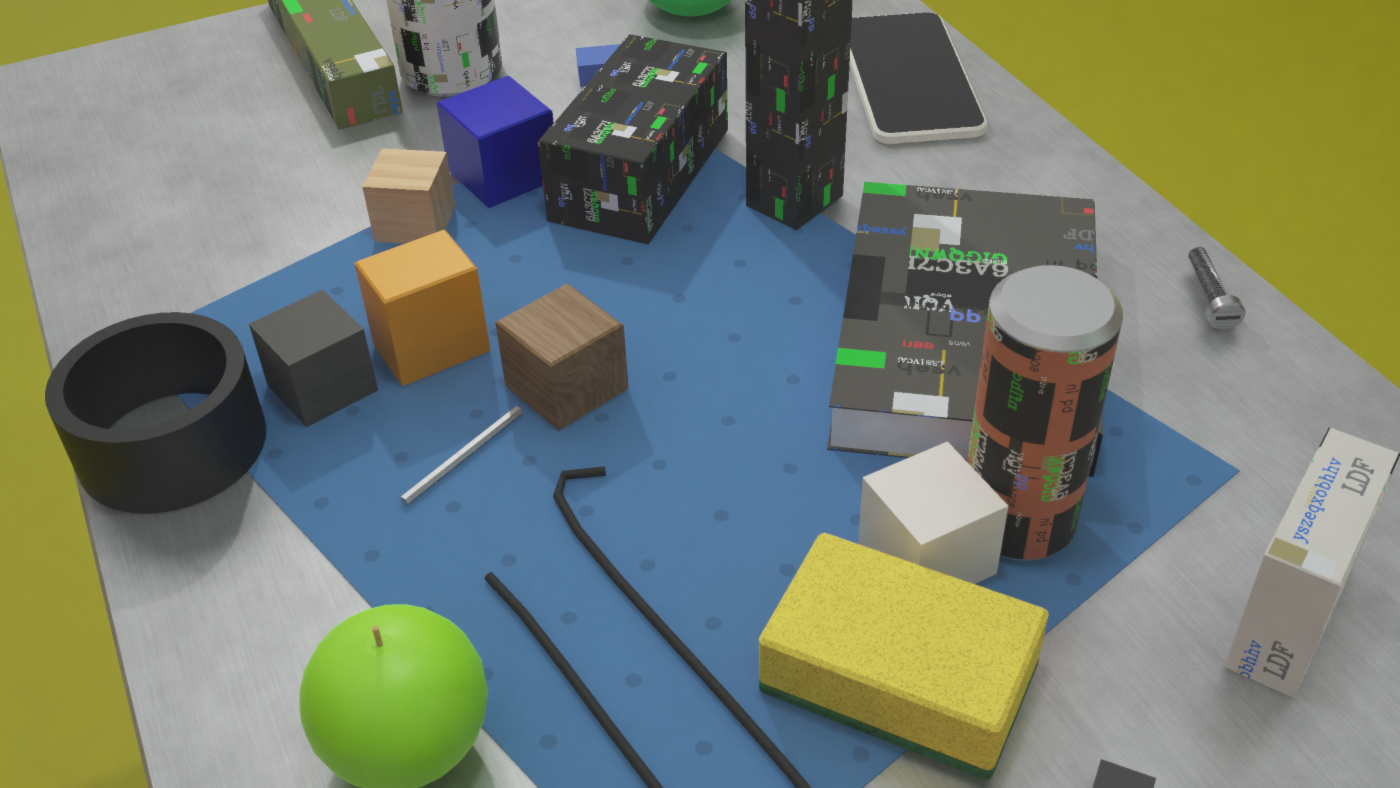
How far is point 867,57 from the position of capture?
984 mm

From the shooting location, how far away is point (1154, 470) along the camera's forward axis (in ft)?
2.34

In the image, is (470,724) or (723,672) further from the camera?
(723,672)

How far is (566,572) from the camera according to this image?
675 mm

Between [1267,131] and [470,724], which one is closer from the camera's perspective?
[470,724]

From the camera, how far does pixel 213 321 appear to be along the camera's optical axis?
0.74 meters

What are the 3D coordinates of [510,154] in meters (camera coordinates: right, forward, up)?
(-0.111, 0.868, 0.140)

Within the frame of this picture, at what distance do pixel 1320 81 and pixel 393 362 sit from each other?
1.78 m

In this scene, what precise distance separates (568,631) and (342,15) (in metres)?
0.52

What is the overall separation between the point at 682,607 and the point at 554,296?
182 millimetres

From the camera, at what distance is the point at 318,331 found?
0.74 metres

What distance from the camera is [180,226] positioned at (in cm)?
87.9

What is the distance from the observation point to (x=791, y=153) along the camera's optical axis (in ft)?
2.71

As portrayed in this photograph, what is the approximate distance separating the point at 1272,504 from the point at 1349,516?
0.10 metres

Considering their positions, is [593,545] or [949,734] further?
[593,545]

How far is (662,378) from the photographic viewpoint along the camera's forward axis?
0.77m

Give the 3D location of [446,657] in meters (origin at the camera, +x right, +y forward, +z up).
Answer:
(-0.097, 0.568, -0.101)
